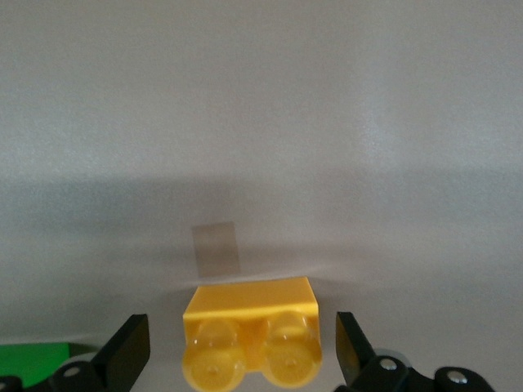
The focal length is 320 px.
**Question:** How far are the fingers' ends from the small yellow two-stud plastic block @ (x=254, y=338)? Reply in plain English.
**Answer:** Straight-line range from the fingertips to the small yellow two-stud plastic block @ (x=254, y=338): 22 millimetres.

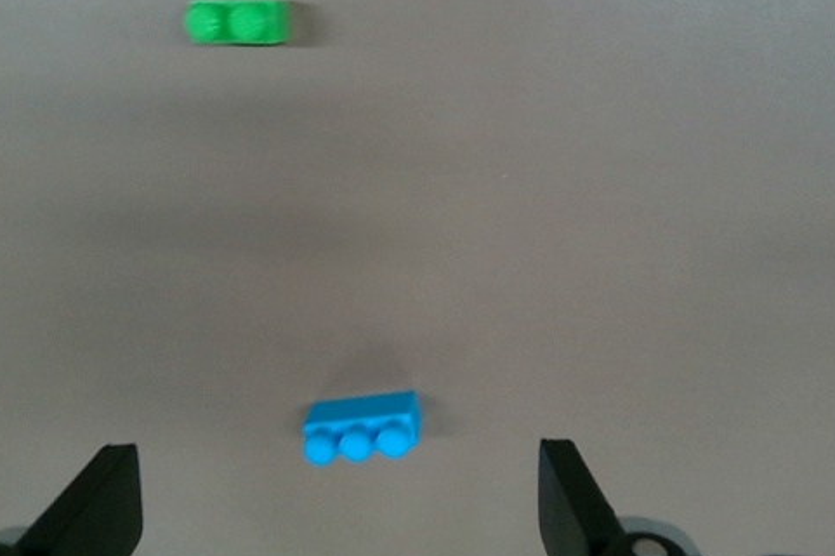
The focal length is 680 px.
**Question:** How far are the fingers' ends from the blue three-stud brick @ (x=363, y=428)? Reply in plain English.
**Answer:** Straight-line range from the fingertips to the blue three-stud brick @ (x=363, y=428): 414 millimetres.

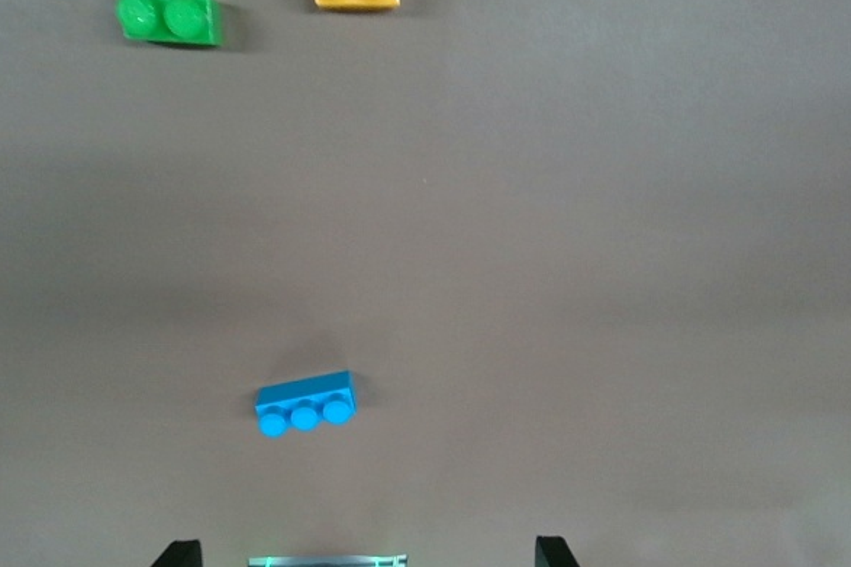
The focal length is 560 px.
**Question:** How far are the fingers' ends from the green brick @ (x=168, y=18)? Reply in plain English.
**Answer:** Straight-line range from the fingertips to the green brick @ (x=168, y=18): 399 millimetres.

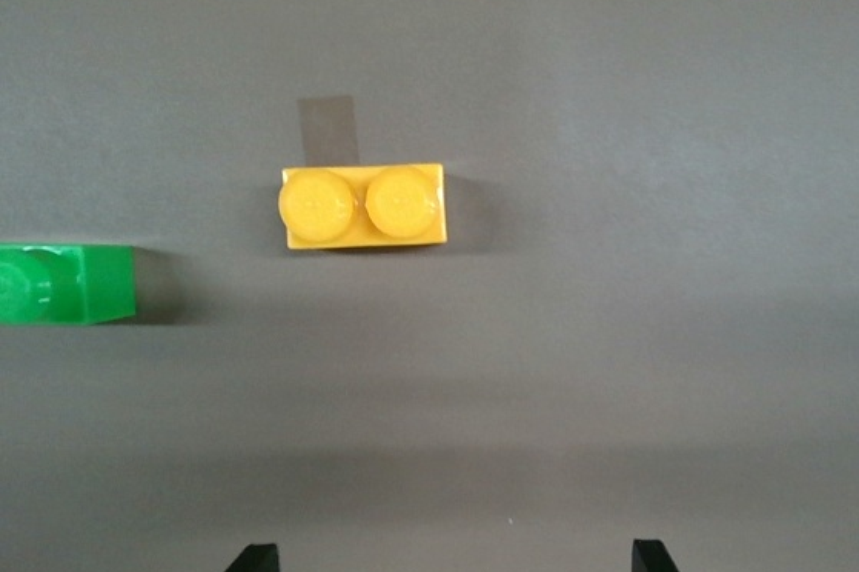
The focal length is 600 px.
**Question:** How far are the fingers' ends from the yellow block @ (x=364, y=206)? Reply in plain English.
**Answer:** Straight-line range from the fingertips to the yellow block @ (x=364, y=206): 134 millimetres.

